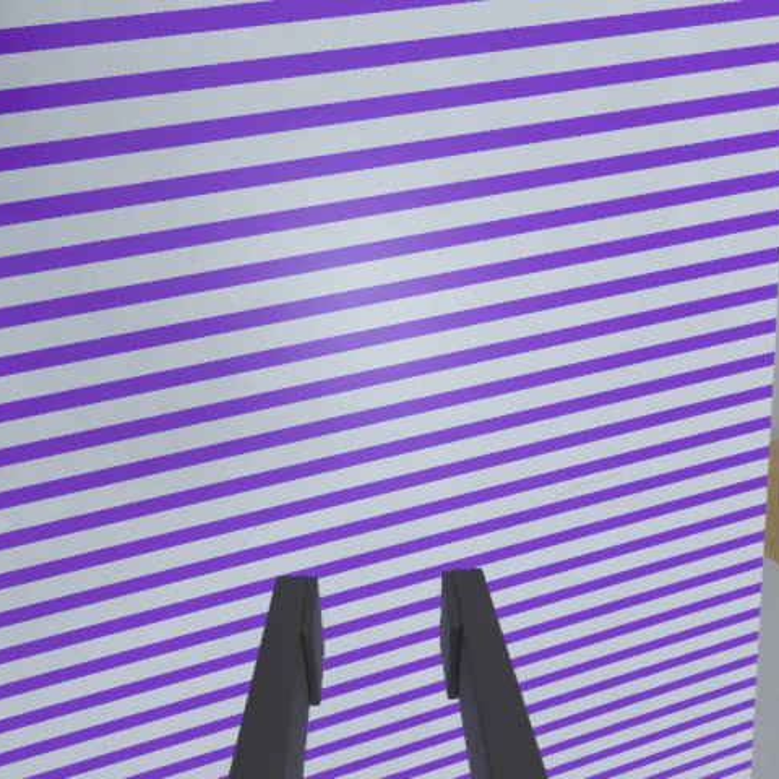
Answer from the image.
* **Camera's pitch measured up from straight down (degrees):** 21
